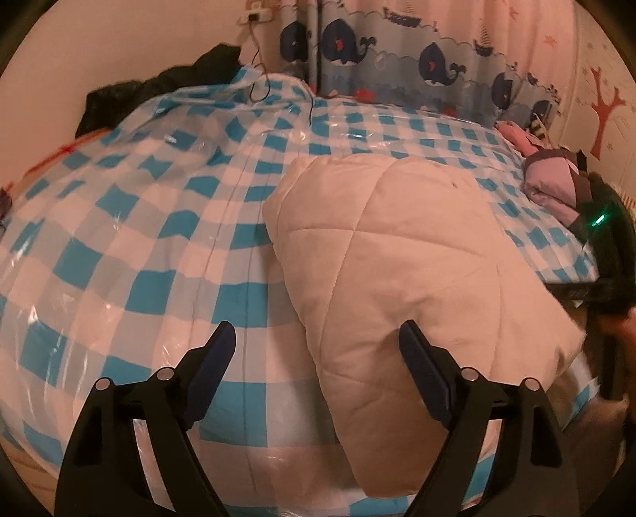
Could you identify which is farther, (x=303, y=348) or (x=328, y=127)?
(x=328, y=127)

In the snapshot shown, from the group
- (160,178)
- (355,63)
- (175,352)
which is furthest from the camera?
(355,63)

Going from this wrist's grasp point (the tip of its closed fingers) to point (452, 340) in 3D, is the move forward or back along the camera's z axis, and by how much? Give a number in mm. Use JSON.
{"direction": "back", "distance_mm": 22}

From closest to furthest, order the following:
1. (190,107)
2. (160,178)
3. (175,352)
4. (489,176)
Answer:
1. (175,352)
2. (160,178)
3. (190,107)
4. (489,176)

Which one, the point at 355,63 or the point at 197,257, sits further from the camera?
the point at 355,63

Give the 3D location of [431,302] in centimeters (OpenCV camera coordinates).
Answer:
(6.4, 2.4, 12.3)

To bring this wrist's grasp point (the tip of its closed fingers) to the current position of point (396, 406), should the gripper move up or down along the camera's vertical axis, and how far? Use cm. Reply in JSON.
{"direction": "down", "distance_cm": 4.0}

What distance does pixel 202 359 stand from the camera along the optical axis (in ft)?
0.258

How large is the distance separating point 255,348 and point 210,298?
0.074 meters

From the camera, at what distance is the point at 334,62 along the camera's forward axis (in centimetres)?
78.7

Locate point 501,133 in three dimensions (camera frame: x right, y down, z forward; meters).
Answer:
(0.952, -0.643, 0.864)

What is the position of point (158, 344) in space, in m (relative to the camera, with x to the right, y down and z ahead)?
(-0.149, 0.081, 0.188)

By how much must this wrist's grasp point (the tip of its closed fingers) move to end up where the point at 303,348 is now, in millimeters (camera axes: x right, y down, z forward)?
(-11, 49, 88)

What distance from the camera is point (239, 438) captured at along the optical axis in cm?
15.5

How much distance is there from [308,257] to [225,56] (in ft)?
2.281

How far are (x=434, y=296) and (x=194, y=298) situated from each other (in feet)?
0.734

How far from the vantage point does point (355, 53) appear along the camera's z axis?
0.781 meters

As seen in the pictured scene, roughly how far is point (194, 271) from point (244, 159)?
314 millimetres

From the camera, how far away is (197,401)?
67 millimetres

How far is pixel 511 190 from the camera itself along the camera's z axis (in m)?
0.526

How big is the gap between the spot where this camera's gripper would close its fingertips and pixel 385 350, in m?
0.041

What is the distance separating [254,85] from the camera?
60.6 cm

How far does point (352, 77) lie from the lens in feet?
2.839

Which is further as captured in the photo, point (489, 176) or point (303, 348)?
point (489, 176)

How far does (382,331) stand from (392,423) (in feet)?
0.172

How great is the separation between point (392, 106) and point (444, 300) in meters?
0.903

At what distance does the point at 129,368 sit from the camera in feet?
0.531
